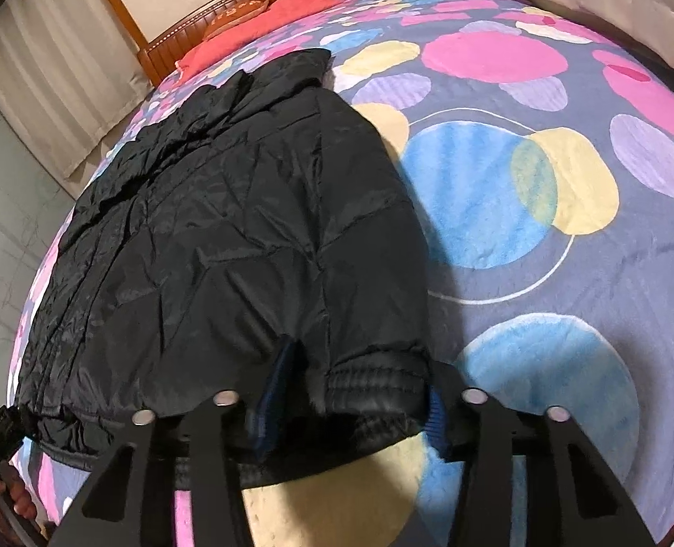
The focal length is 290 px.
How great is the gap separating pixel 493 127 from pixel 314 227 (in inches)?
5.48

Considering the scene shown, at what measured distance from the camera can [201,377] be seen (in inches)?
4.70

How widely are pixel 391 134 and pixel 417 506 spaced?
8.59 inches

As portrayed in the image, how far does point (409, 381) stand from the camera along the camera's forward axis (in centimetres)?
8.8

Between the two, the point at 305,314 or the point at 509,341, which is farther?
the point at 305,314

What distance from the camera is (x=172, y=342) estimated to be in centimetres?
14.0

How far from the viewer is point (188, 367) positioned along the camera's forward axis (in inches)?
4.93

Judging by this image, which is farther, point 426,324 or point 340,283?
point 340,283

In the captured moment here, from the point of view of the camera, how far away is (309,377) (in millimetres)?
108

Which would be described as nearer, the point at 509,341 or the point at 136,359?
the point at 509,341

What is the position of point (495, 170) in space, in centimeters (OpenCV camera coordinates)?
(9.1, -6.0, 14.4)

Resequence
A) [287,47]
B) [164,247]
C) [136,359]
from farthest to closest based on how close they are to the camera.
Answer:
[287,47] → [164,247] → [136,359]

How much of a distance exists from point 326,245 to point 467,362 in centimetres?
8.3

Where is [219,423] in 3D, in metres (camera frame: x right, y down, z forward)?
(-0.031, 0.039, 0.065)

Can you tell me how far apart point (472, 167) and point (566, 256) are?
77 millimetres

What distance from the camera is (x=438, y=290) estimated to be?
12.8 cm

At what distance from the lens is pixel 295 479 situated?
9.8 centimetres

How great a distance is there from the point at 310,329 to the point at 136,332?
12.5cm

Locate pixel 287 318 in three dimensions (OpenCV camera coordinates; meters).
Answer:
(-0.023, 0.021, 0.131)

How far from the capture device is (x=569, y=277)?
0.10 meters

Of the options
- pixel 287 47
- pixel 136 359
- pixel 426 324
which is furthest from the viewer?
pixel 287 47

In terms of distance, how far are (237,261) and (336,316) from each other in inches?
3.14

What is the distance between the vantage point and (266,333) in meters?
0.13
